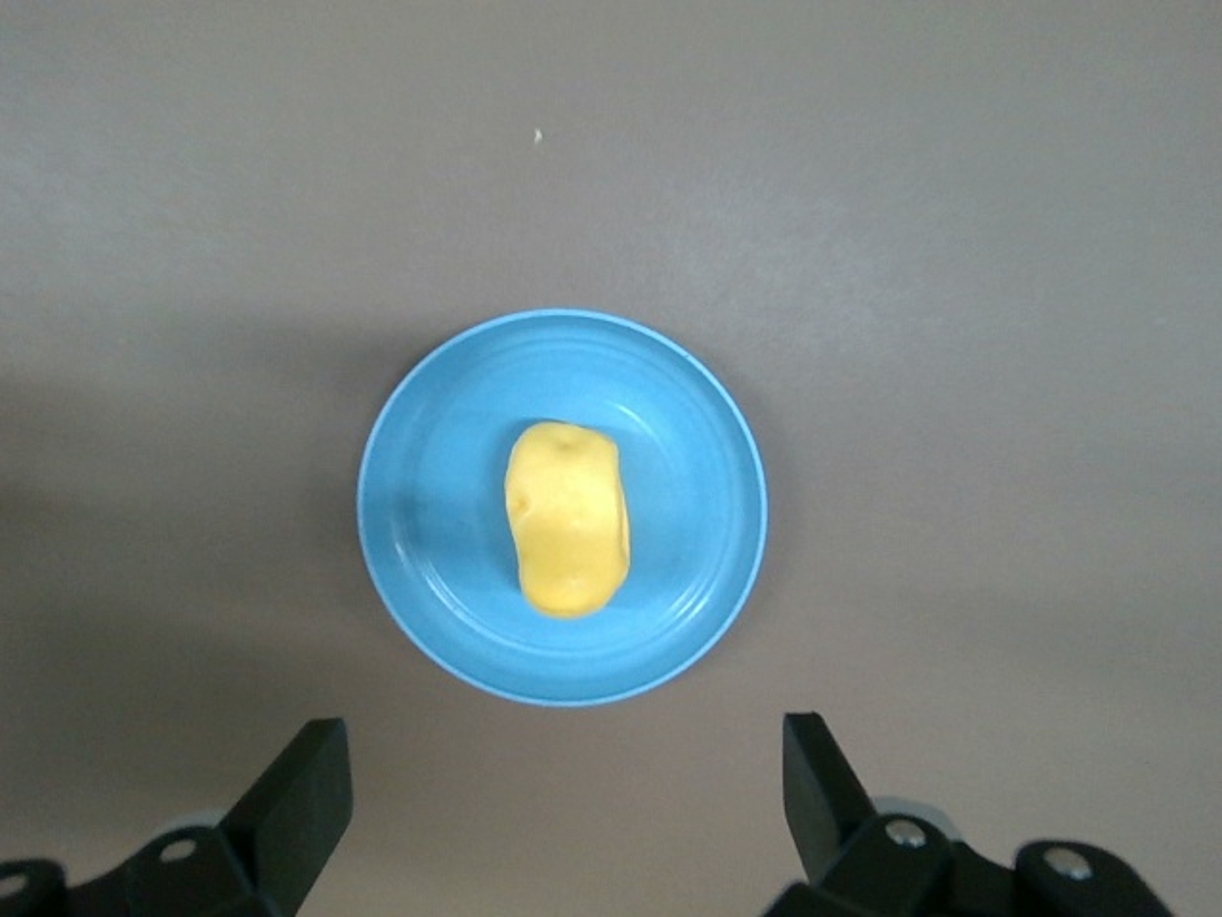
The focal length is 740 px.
Taking its longest dimension, the potato measures about 0.086 m.
The potato measures 0.052 m across.
Comparing how far the plate and the potato are from the camera, the nearer is the potato.
The potato located at (562,520) and the plate located at (438,516) sit about 0.081 m from each other.
